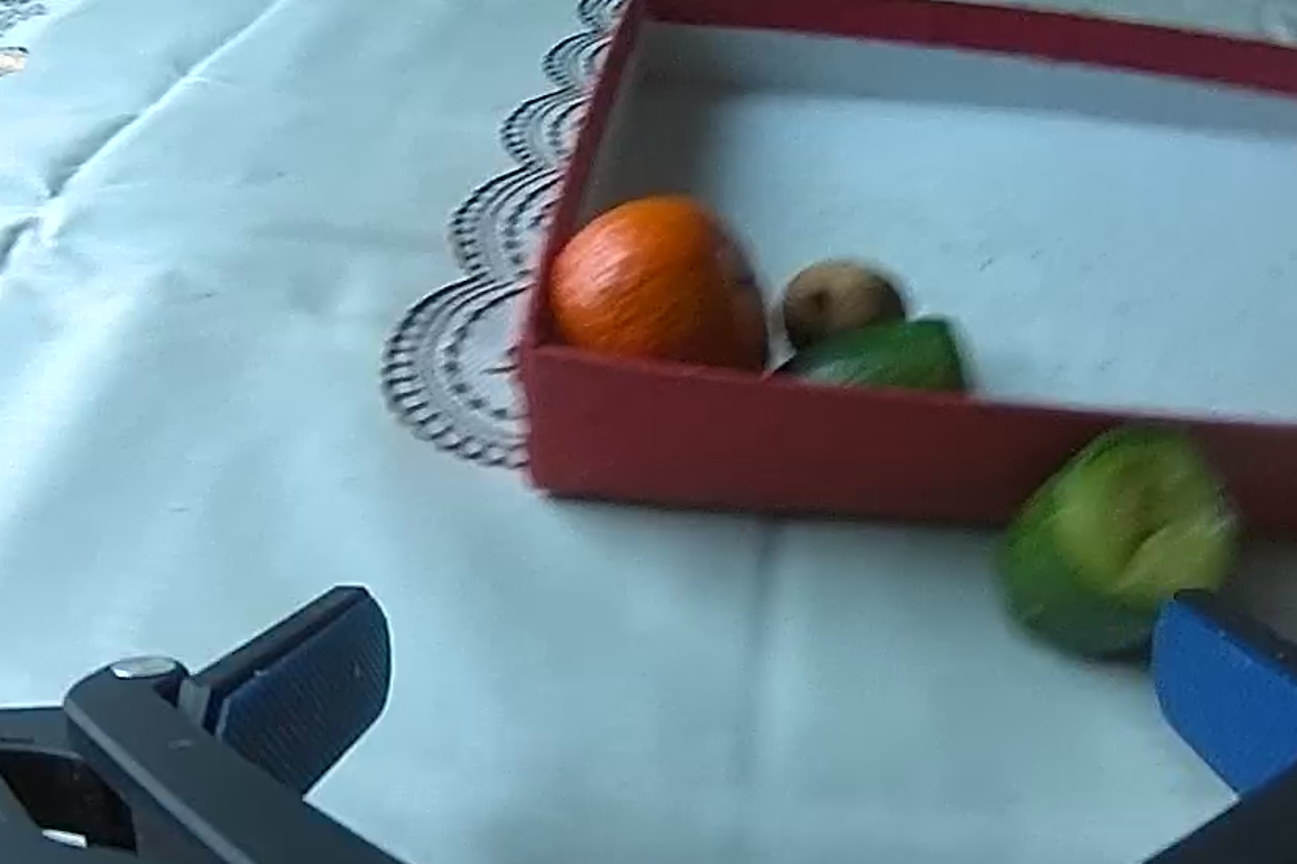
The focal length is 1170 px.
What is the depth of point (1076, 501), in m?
0.172
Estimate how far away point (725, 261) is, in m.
0.211
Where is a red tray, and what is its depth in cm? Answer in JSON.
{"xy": [1226, 237], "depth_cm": 31.0}
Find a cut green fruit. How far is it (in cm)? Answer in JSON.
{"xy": [1130, 526], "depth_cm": 17.1}
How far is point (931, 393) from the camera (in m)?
0.191
